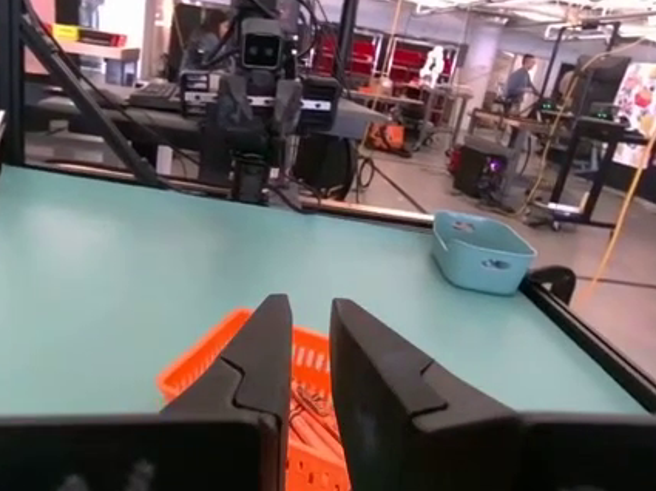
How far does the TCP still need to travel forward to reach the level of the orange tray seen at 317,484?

About 9.9 centimeters.

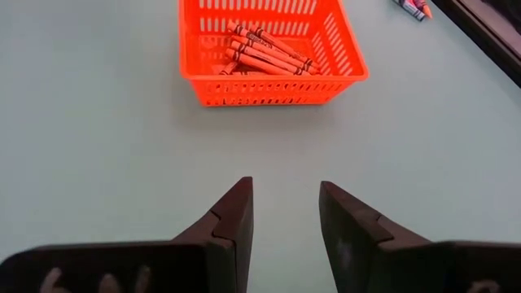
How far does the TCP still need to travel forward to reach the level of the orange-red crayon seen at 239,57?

About 16.7 centimeters.

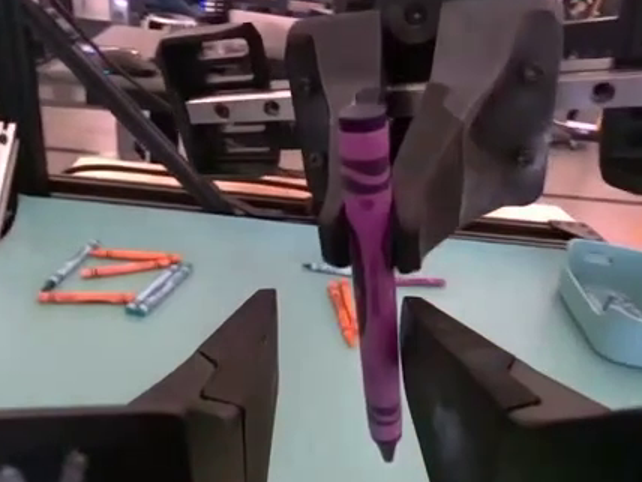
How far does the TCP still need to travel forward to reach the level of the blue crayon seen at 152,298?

About 30.8 centimeters.

